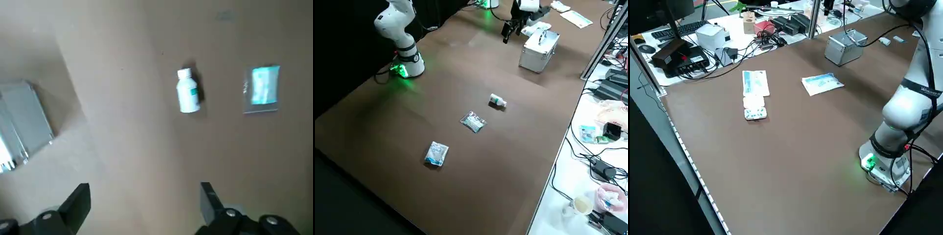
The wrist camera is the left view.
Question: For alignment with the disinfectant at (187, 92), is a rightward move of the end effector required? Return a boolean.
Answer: true

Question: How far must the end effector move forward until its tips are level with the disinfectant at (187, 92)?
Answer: Projected onto the approach axis, the distance from the fingertips to the disinfectant at (187, 92) comes to 29.5 cm.

